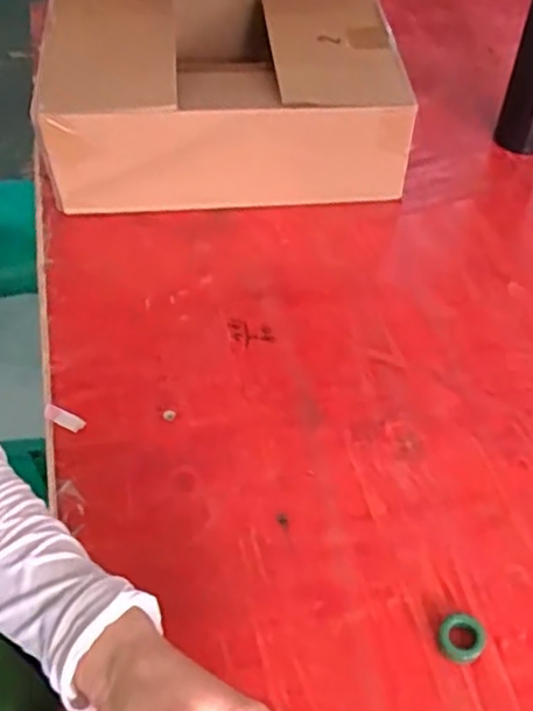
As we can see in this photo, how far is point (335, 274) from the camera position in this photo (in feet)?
2.318

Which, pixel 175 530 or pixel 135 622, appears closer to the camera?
pixel 135 622

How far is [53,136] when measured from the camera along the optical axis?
2.325 feet

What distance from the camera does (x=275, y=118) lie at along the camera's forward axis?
2.294 ft

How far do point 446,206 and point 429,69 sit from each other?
0.264 meters

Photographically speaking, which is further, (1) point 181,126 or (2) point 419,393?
(1) point 181,126

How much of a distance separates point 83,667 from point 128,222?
471 millimetres

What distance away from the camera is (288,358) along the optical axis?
63.8 cm

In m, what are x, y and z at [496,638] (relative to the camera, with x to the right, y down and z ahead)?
(0.155, 0.190, 0.477)

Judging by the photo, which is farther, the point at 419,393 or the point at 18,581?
the point at 419,393

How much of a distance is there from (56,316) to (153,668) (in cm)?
38.4

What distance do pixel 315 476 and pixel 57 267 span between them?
0.314 m

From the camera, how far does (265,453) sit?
568 millimetres

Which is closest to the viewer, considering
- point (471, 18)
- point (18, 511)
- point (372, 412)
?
point (18, 511)

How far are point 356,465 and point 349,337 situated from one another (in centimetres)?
13.0

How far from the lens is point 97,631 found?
375 millimetres

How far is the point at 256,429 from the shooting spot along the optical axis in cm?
58.5

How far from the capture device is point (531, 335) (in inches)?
25.83

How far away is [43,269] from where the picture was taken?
697 millimetres

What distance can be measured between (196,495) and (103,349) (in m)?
0.170

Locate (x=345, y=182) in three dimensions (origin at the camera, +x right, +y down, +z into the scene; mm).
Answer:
(78, -167, 746)

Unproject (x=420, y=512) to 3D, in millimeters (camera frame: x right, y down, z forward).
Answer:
(115, 117, 541)

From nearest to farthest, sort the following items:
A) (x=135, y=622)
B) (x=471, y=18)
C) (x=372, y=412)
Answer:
(x=135, y=622)
(x=372, y=412)
(x=471, y=18)
